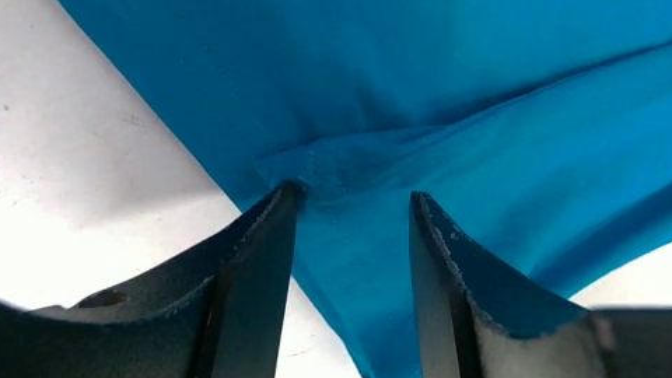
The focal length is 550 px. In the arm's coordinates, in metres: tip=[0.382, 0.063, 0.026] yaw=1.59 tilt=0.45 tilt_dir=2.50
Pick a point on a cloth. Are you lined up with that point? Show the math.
Cloth: pixel (535, 13)
Going straight down, the gripper lands at: (341, 178)
Offset right in the picture ≈ 0.058 m
Offset up in the picture ≈ 0.043 m
Picture right, in the arm's axes = (cos(yaw), sin(yaw)) = (cos(1.59), sin(1.59)) = (-0.019, 1.000)
Picture up, in the arm's axes = (-sin(yaw), cos(yaw)) = (-1.000, -0.019)
Move = offset right · picture right + offset up · picture up = 0.058 · (-0.019, 1.000) + 0.043 · (-1.000, -0.019) = (-0.044, 0.057) m
New position = tip + move = (0.382, 0.063) + (-0.044, 0.057) = (0.338, 0.120) m
Length of the move = √((-0.044)² + 0.057²) = 0.072 m
Lined up (within 0.02 m)? 0.072 ≥ 0.02, so no
